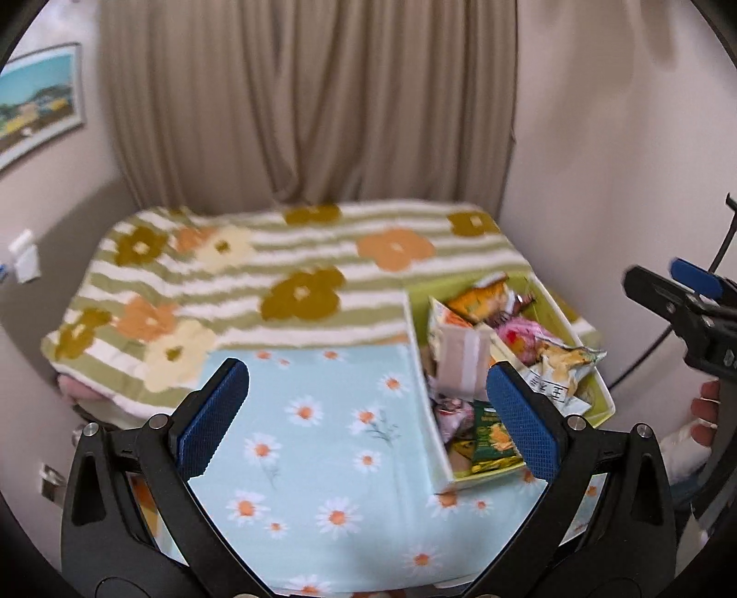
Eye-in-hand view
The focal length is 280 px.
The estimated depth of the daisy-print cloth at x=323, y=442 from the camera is 38 cm.
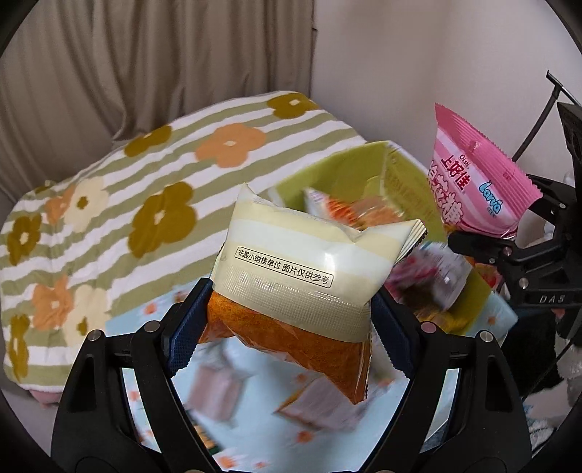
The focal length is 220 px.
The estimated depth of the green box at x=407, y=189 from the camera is 37 cm.
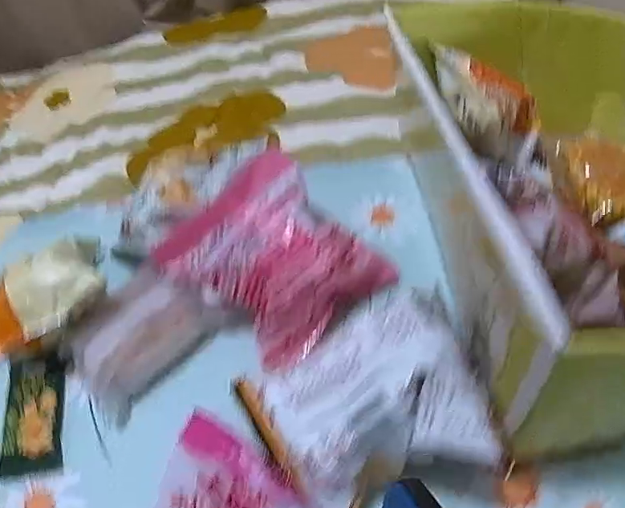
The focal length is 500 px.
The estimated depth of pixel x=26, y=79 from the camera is 125 cm.
